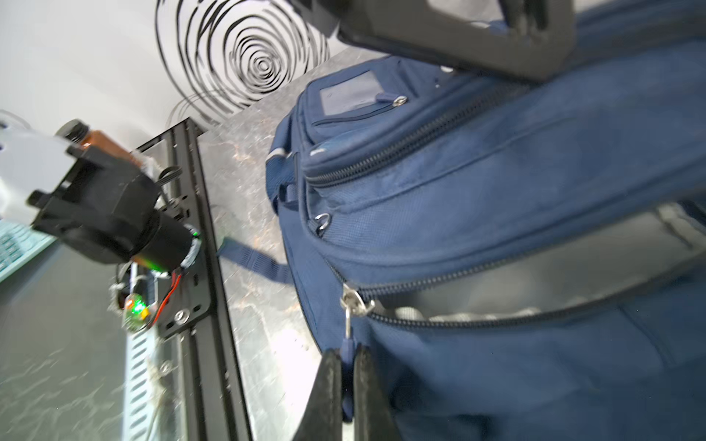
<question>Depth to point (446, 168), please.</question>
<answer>10 centimeters</answer>
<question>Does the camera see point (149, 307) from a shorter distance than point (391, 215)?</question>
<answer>no</answer>
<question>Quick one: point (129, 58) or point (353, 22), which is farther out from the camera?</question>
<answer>point (129, 58)</answer>
